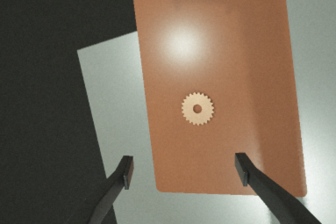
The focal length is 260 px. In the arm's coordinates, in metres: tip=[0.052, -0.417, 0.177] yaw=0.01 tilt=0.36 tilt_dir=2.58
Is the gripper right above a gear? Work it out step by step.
Gear: pixel (195, 115)
Spot straight below the gripper: (227, 101)
Offset right in the picture ~ -0.054 m
Offset up in the picture ~ -0.024 m
Picture right, in the arm's axes = (cos(yaw), sin(yaw)) = (cos(0.01), sin(0.01)) = (1.000, 0.010)
Picture up, in the arm's axes = (-sin(yaw), cos(yaw)) = (-0.010, 1.000)
Move = offset right * picture right + offset up * picture up = -0.054 * (1.000, 0.010) + (-0.024) * (-0.010, 1.000) = (-0.054, -0.025) m
Target = tip + move = (0.052, -0.417) + (-0.054, -0.025) = (-0.002, -0.442) m
Length of the move = sqrt((-0.054)**2 + (-0.025)**2) = 0.060 m
Lined up (within 0.02 m)? 0.060 >= 0.02, so no
